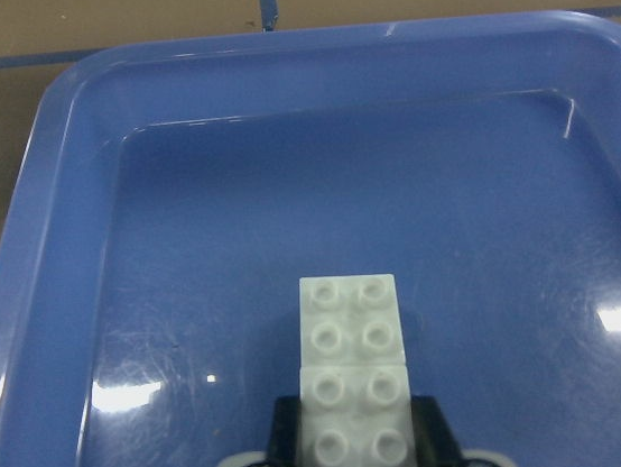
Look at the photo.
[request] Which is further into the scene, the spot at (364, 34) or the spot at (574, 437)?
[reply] the spot at (364, 34)
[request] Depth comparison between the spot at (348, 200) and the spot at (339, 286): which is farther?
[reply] the spot at (348, 200)
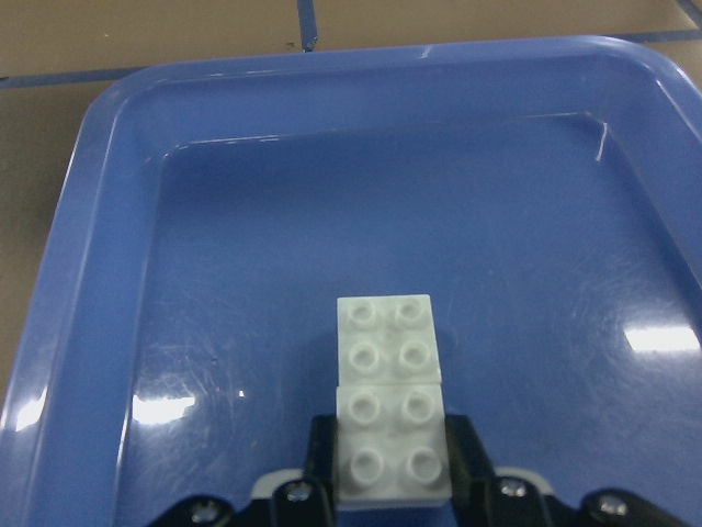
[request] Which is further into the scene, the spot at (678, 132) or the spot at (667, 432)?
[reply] the spot at (678, 132)
